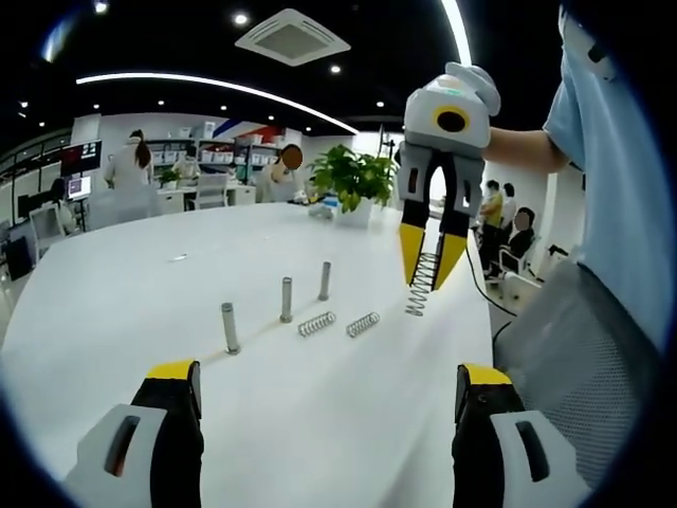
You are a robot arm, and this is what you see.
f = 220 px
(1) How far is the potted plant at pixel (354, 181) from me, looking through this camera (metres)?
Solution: It's about 0.794 metres away.
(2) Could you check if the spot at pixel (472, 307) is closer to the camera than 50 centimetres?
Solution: yes
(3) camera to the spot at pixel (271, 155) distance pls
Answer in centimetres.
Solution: It's about 565.0 centimetres away.
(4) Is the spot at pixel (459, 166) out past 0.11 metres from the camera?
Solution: yes
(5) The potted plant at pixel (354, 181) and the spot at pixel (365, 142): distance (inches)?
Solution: I get 223.0 inches.
